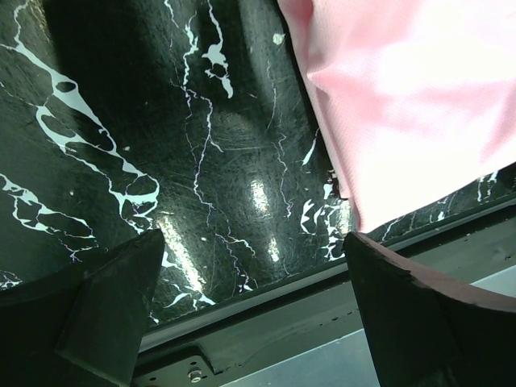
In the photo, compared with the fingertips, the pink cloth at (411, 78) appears higher.
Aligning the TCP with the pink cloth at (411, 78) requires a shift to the right.
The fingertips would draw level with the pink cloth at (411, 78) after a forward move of 6.6 centimeters.
